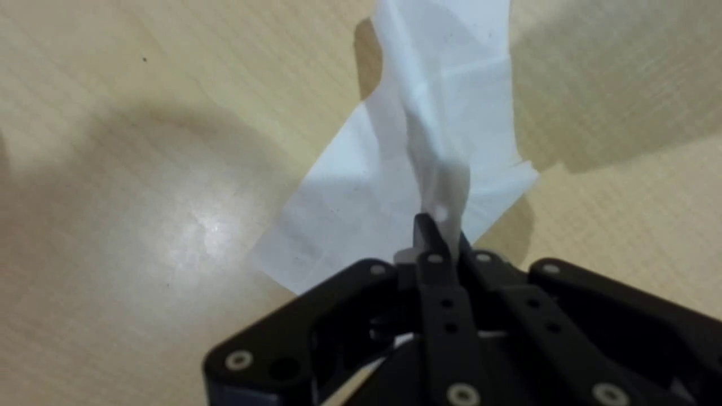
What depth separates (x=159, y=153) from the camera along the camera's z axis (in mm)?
189

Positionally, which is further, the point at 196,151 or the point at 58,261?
the point at 58,261

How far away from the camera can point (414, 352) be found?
91mm

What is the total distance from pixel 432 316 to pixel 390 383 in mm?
18

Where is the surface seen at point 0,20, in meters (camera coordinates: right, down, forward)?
(-0.150, -0.076, 0.171)

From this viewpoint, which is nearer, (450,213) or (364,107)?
(450,213)

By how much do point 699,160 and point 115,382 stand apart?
1.048ft

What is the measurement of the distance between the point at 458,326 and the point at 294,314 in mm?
39

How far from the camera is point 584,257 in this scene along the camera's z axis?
199 mm

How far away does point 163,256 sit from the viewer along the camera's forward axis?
0.683 ft

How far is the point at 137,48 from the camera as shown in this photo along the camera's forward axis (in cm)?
17.4

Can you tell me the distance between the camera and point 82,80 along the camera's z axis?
17.9cm

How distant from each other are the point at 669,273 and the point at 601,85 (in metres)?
0.101

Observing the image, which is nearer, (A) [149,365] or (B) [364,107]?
(B) [364,107]

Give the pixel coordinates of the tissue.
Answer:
(390,163)

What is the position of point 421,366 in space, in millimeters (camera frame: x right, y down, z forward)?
(11, 32, 82)

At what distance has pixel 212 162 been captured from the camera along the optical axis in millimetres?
190

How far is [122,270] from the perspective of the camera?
0.212 m
